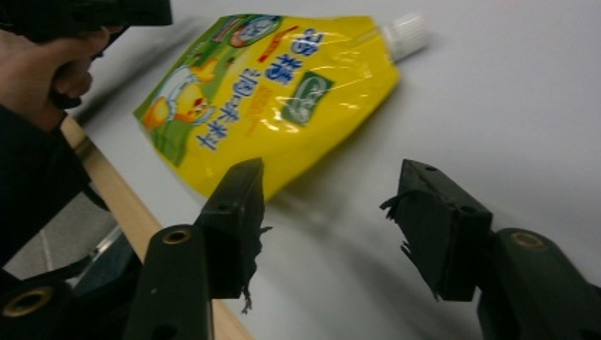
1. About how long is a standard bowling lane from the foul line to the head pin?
About 18 metres (60 feet).
2. What is the depth value of the pouch seen at (x=275, y=91)? Answer in a sentence.
The pouch seen at (x=275, y=91) sits about 17.9cm away.
3. Estimate depth: the surface at (x=528, y=180). Tell me briefly.
13.0cm or so.
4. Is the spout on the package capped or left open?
It is closed with a white cap.
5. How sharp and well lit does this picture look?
The picture is a bit soft and dimly lit, with soft shadows on the surface.
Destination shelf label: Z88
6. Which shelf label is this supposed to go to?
It should go to the shelf labelled Z88.
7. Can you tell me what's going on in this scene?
A yellow pouch with blue Chinese characters and a cartoon picture lies on a pale tabletop, in front of the dark jaws of a gripper. At the left, a person's hand holds a black device, and a strip of the table's wooden edge shows below it.
